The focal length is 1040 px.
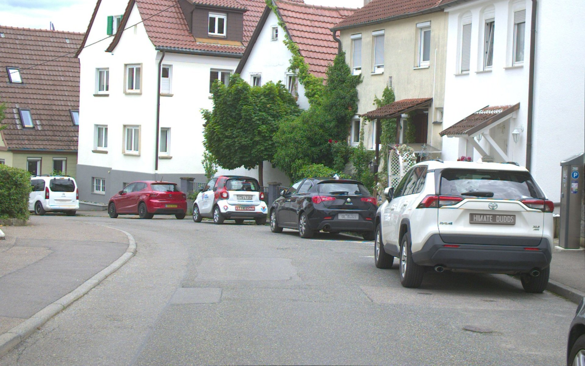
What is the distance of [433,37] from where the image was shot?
30.5 m

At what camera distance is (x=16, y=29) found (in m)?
60.1

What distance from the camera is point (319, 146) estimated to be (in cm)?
3498

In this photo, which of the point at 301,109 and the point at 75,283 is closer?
the point at 75,283

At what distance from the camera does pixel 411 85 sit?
1234 inches

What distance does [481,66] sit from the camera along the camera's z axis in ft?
89.1

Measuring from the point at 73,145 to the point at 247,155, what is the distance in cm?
2223

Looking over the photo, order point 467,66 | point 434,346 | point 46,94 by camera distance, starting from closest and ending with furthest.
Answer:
point 434,346, point 467,66, point 46,94

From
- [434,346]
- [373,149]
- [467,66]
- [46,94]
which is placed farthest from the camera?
[46,94]

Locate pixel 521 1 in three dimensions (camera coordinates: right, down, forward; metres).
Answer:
(5.51, -4.19, 24.88)

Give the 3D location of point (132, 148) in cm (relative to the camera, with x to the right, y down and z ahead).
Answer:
(-752, -143, 4956)

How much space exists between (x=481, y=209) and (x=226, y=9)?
3838 centimetres

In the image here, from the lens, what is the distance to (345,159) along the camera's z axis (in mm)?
34503

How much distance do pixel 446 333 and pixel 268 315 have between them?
1.85 m

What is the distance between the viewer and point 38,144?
56.4 meters

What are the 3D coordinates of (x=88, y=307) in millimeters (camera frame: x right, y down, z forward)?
(-2118, 1338, 10956)

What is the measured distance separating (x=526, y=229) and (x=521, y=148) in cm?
1214

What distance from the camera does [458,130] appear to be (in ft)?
83.4

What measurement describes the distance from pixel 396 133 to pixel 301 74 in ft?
30.6

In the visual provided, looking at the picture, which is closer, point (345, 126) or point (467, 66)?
point (467, 66)

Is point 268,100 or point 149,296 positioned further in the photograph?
point 268,100

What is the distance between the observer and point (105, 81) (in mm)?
53367

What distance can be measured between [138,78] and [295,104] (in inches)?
510
